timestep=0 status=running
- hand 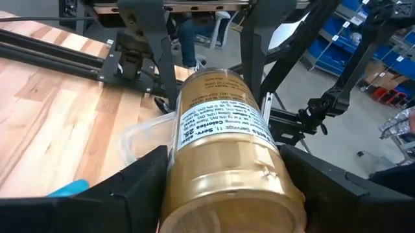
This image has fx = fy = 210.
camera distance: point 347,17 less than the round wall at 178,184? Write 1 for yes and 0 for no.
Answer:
0
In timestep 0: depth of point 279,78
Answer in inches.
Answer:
21.9
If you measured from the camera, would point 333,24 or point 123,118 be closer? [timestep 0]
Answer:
point 123,118
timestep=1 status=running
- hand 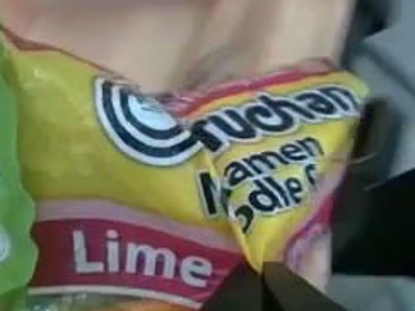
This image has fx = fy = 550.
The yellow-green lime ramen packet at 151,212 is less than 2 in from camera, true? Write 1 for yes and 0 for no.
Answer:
0
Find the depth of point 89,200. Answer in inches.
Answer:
4.0
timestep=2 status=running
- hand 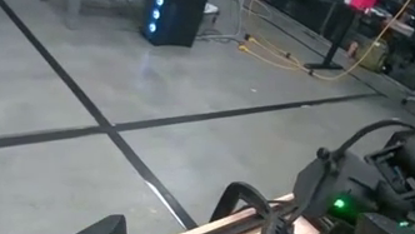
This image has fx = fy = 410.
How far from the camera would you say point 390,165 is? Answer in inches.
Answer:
17.1
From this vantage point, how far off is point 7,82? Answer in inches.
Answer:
99.3
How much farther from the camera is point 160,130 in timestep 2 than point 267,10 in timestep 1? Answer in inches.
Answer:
88.5
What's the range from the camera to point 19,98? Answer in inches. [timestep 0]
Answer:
14.9
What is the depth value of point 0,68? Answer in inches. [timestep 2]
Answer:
103.1
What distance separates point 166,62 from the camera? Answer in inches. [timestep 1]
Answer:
12.3
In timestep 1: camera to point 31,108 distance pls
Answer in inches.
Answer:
4.0
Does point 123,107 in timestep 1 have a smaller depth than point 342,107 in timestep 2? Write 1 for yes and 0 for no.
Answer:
1
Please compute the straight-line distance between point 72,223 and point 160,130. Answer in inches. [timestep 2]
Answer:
40.0
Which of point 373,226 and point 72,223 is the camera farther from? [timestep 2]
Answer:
point 72,223
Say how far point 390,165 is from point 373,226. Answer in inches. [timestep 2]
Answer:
14.8
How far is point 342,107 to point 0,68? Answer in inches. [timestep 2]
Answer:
119.9
